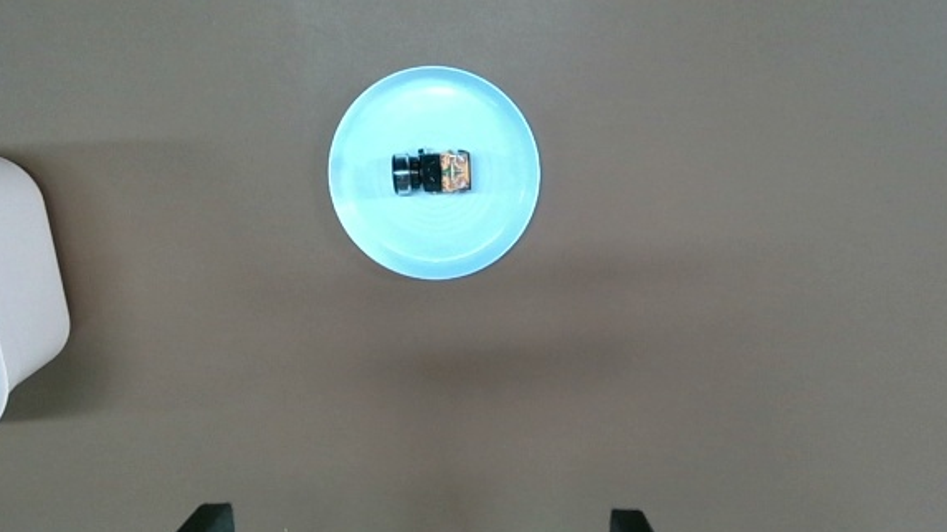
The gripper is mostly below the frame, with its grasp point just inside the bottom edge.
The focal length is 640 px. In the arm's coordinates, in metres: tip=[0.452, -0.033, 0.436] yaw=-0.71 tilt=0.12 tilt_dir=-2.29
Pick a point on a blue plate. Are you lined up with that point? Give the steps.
Blue plate: pixel (423, 235)
Spot straight below the gripper: (454, 247)
Error right in the image ≈ -0.028 m
Error up in the image ≈ 0.011 m
Image right, in the arm's axes = (cos(yaw), sin(yaw)) = (cos(-0.71), sin(-0.71)) = (0.758, -0.652)
Image up, in the arm's axes = (-sin(yaw), cos(yaw)) = (0.652, 0.758)
Move = error right × image right + error up × image up = -0.028 × (0.758, -0.652) + 0.011 × (0.652, 0.758) = (-0.014, 0.027) m
New position = tip + move = (0.452, -0.033) + (-0.014, 0.027) = (0.438, -0.006) m
Length of the move = √((-0.014)² + 0.027²) = 0.030 m
Lined up (within 0.02 m)? 0.030 ≥ 0.02, so no
